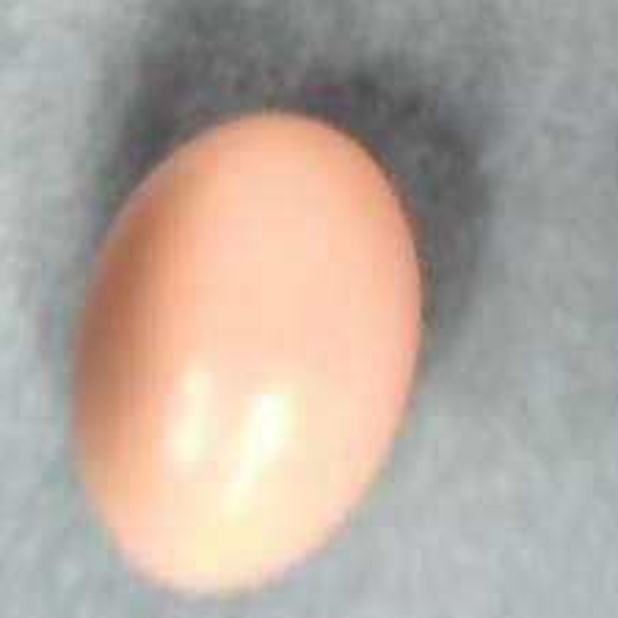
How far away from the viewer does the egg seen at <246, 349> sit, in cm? approximately 14.8 cm
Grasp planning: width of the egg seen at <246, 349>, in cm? approximately 4.4 cm
